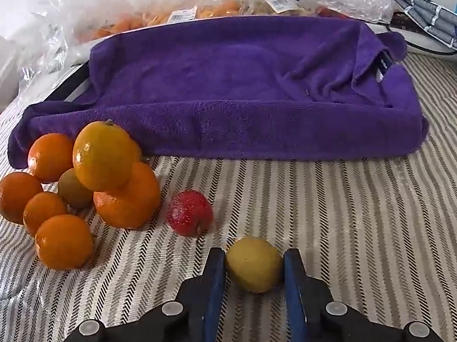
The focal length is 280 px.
Identify whichever of the yellow-green round fruit near (254, 264) and the small red fruit near (190, 216) lies farther from the camera.
A. the small red fruit
B. the yellow-green round fruit
A.
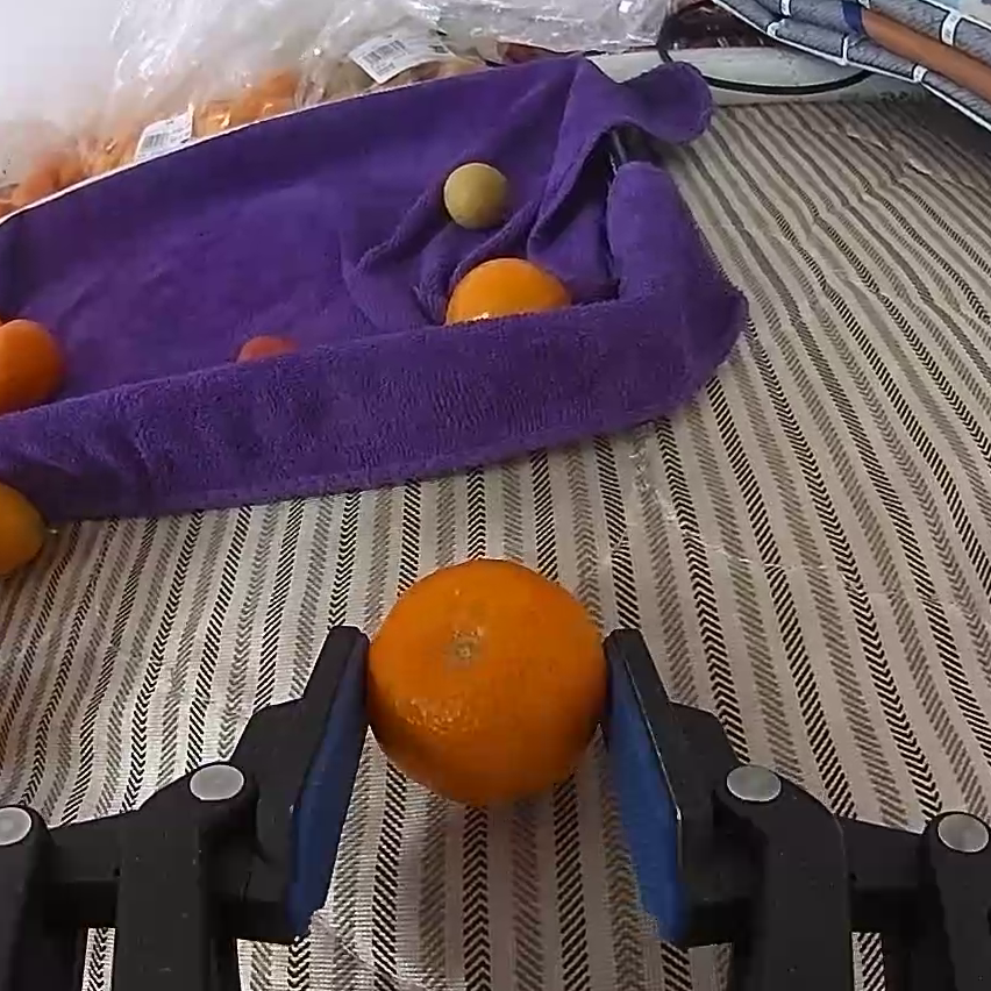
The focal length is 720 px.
Identify whichever of the orange near (486, 672) and the purple towel near (306, 227) lies farther from the camera.
A. the orange
B. the purple towel
B.
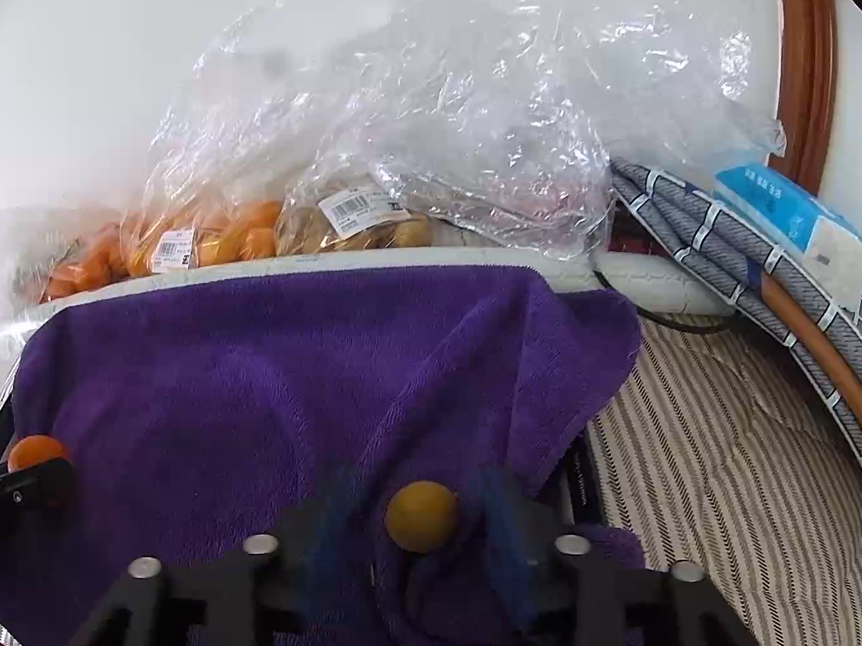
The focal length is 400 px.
Identify whichever of the towel near (202, 408) and the yellow-green round fruit near (421, 518) lies farther from the camera.
A. the towel
B. the yellow-green round fruit
A.
